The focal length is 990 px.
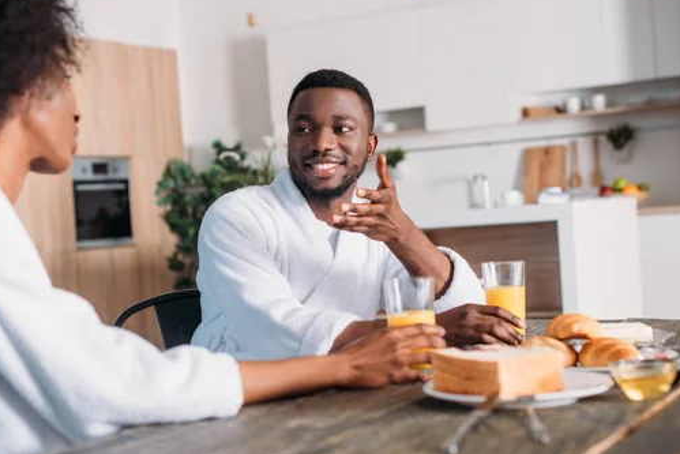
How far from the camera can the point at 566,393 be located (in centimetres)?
120

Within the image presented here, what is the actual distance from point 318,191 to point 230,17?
5.14 m

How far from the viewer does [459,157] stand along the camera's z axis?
6247 mm

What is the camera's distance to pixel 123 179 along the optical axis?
6223 mm

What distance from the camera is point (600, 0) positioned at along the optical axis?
217 inches

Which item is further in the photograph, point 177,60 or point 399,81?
point 177,60

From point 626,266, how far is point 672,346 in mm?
3017

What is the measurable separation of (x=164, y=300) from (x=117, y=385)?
118 centimetres

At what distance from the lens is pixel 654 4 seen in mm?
5400

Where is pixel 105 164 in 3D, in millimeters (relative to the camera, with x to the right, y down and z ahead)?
(-1450, -388, 6127)

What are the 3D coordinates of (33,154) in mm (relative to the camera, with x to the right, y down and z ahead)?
(-402, -95, 1296)

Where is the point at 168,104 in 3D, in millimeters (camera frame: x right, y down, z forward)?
(-1158, -827, 6682)

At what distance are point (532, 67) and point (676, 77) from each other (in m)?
0.79

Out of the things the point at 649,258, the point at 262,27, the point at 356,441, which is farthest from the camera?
the point at 262,27

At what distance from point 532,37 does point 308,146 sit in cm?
377

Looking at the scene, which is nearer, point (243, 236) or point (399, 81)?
point (243, 236)

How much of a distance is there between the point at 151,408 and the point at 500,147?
5.13 m

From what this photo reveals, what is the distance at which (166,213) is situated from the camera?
6.15 meters

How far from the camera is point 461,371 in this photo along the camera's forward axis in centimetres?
124

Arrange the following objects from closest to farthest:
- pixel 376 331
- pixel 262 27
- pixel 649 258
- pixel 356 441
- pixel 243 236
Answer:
pixel 356 441 → pixel 376 331 → pixel 243 236 → pixel 649 258 → pixel 262 27

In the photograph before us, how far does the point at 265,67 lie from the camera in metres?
6.98

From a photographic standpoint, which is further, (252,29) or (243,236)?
(252,29)

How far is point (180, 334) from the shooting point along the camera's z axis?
7.68ft
